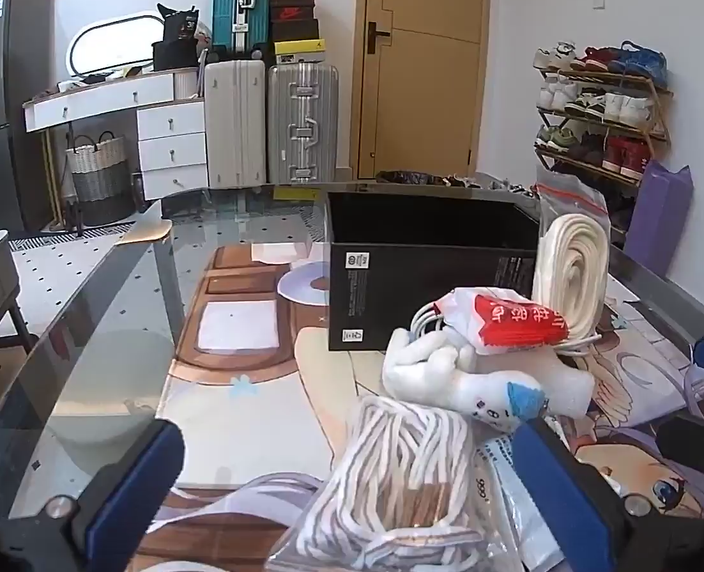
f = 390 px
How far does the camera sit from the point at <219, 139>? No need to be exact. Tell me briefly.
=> Relative to the camera, the point at <219, 139> sits at a depth of 176 centimetres.
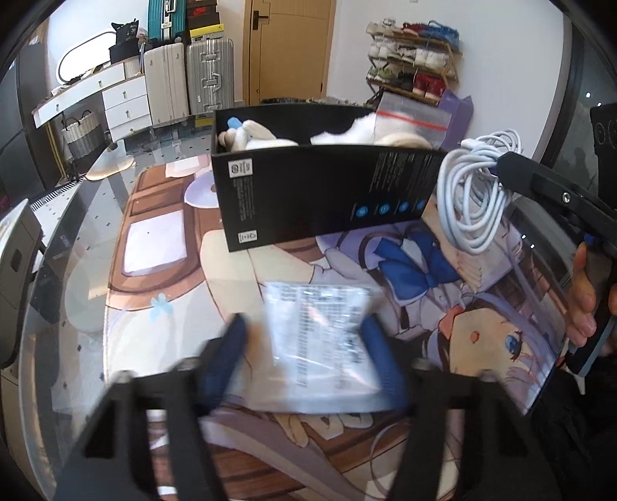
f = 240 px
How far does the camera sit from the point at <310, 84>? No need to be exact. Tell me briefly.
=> Relative to the camera, the point at <310, 84> sits at a depth of 211 centimetres.
